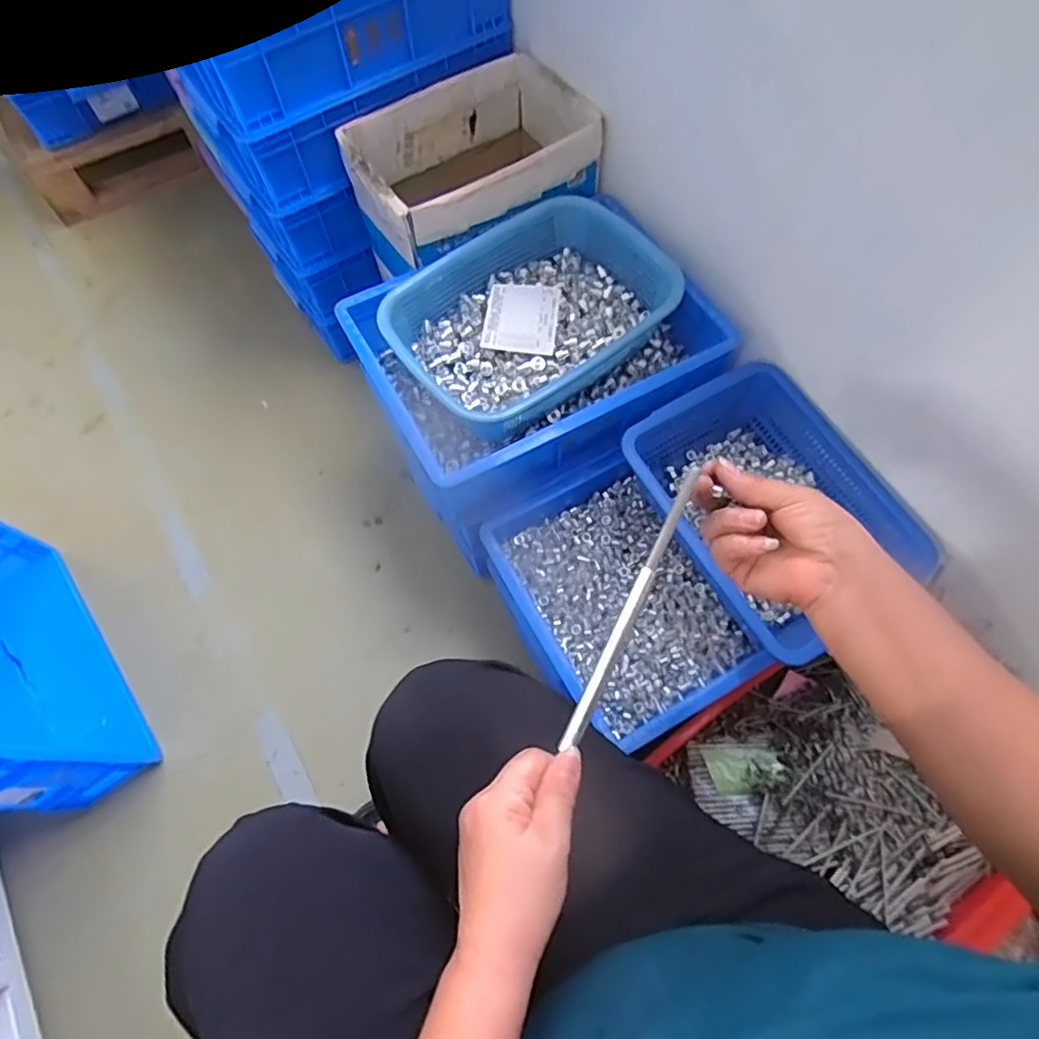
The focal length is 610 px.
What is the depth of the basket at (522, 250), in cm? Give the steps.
Opposite edges: (419, 386), (647, 238)
Physical size ≈ 34.4 cm
Apparent size = sqrt((647 - 419)^2 + (386 - 238)^2) = 272 px
Depth = focal length * physical size / apparent size = 610 * 34.4 / 272 = 77.1 cm
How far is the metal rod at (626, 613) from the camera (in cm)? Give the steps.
Opposite edges: (698, 468), (564, 752)
Physical size ≈ 20.5 cm
Apparent size = sqrt((698 - 564)^2 + (752 - 468)^2) = 314 px
Depth = focal length * physical size / apparent size = 610 * 20.5 / 314 = 39.8 cm
